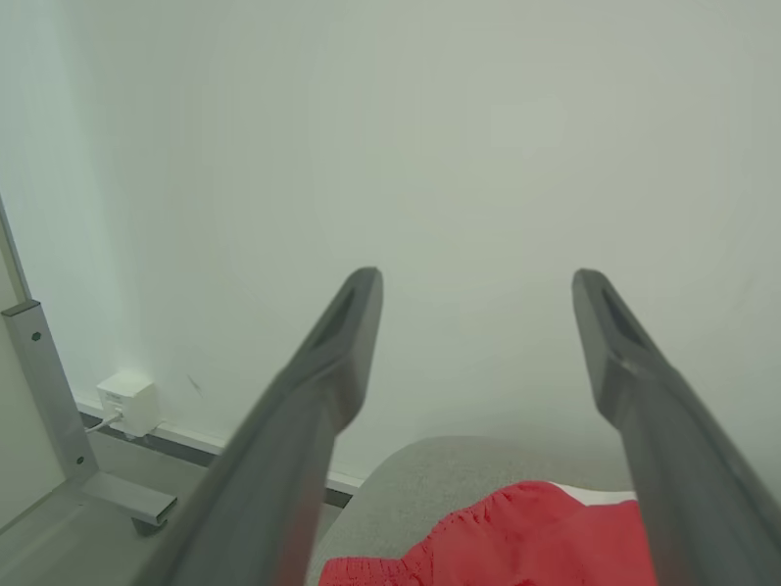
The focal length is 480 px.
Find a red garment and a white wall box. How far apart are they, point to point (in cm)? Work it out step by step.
Red garment: pixel (508, 542), depth: about 30.0 cm
White wall box: pixel (127, 401), depth: about 78.2 cm
Difference across the image: about 59.1 cm
Depth difference = 78.2 - 30.0 = 48.2 cm
Distance = sqrt(difference across the image^2 + depth difference^2) = sqrt(59.1^2 + 48.2^2) = 76.3 cm
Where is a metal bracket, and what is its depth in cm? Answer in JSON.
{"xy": [54, 395], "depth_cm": 65.6}
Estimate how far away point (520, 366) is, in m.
0.599
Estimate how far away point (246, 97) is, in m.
0.600
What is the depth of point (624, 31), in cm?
46.0
